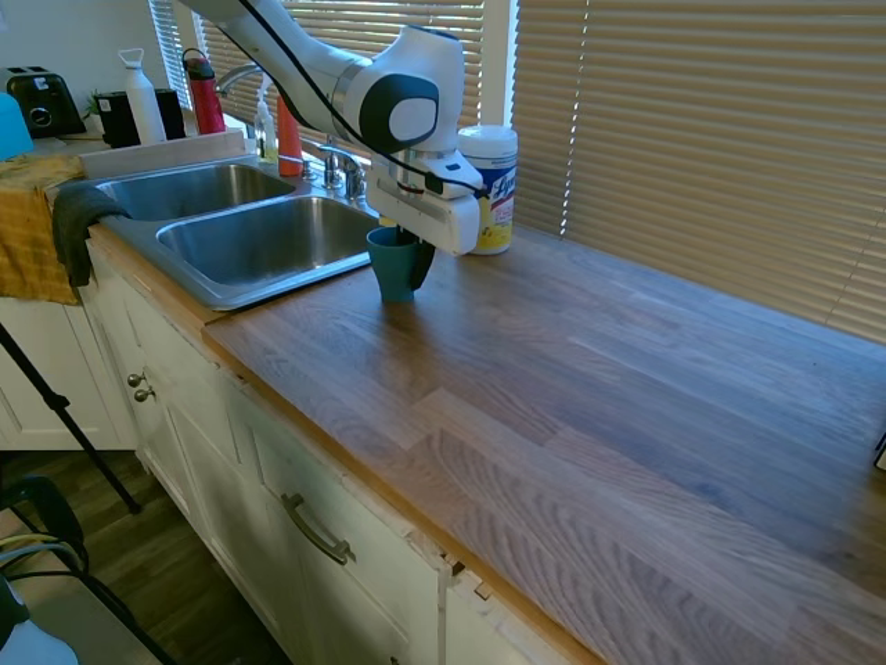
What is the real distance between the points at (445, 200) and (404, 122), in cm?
11.5
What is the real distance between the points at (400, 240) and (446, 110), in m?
0.209
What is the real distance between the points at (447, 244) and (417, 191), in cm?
7.9
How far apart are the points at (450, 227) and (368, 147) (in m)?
0.151
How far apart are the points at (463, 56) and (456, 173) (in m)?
0.131
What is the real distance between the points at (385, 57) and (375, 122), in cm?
7.4
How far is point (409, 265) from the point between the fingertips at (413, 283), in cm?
3.0
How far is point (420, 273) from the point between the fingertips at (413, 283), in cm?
3.9
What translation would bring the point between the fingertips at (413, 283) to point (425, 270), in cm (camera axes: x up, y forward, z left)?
1.5, -3.0, -2.0
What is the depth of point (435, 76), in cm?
60.9
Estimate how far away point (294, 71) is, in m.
0.603
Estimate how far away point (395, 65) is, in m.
0.573
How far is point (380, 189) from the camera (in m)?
0.774
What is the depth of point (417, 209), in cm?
73.0
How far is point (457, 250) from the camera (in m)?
0.699
